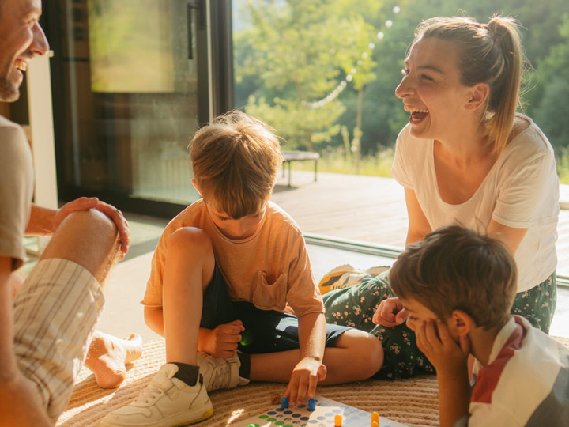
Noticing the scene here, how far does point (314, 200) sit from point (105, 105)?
5.11ft

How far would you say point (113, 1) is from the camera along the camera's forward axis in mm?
4018

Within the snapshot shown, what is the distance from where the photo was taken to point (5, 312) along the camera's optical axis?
823 mm

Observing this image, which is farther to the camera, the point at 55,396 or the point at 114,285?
the point at 114,285

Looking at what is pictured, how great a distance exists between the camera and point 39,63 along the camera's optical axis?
2958 millimetres

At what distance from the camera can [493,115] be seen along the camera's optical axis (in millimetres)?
1632

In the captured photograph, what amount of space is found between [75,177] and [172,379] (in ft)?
10.6

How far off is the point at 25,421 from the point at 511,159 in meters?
1.15

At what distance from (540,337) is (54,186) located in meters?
2.31

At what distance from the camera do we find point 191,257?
1.52 m

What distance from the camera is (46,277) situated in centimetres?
109

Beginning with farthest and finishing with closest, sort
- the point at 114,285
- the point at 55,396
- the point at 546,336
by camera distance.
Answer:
the point at 114,285, the point at 546,336, the point at 55,396

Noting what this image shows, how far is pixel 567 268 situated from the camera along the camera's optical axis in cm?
290

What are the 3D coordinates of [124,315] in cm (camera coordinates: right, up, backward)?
(-50, -32, -230)

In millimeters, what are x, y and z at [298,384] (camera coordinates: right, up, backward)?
(29, -355, -1510)

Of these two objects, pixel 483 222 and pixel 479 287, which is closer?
pixel 479 287

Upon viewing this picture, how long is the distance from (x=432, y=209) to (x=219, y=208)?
1.90 feet

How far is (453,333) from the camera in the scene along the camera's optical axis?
4.04 feet

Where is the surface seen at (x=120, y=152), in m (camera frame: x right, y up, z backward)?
(-0.94, 0.35, -4.22)

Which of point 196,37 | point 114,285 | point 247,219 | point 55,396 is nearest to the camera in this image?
point 55,396

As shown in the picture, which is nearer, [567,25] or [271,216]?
[271,216]

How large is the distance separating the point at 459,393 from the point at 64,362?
656 millimetres

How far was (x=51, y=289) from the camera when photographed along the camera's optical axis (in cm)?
107
